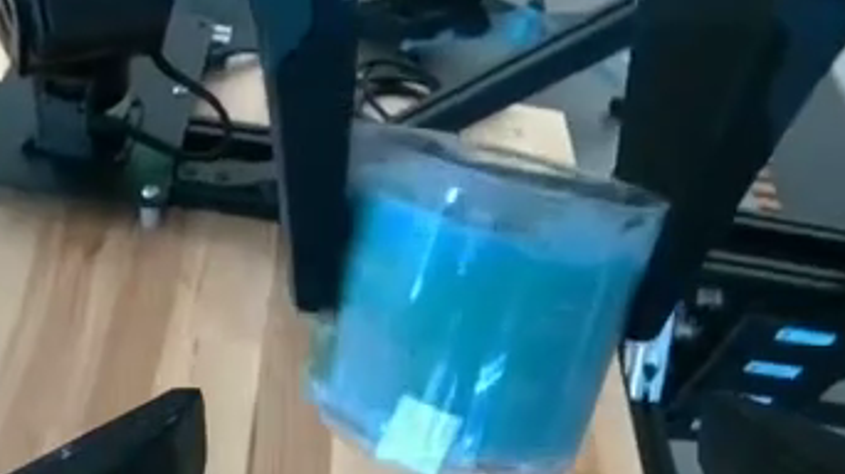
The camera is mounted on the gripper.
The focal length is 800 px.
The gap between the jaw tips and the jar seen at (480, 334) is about 1.5 cm.
